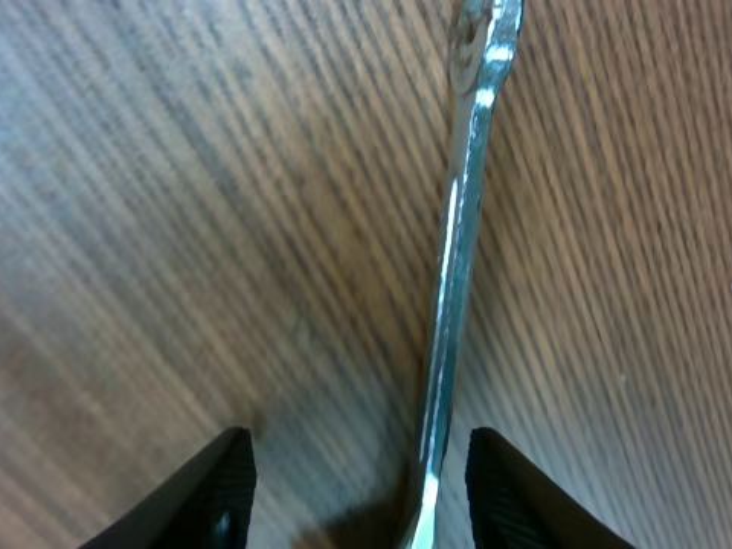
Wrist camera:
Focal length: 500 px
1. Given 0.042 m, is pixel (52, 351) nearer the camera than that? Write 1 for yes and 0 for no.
0
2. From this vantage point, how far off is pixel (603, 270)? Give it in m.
0.104 m
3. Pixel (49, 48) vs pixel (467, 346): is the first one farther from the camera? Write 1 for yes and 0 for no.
0
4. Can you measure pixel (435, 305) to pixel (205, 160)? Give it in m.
0.051 m
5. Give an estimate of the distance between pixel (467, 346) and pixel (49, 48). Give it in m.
0.093 m
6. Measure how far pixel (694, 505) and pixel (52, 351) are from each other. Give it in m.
0.155 m
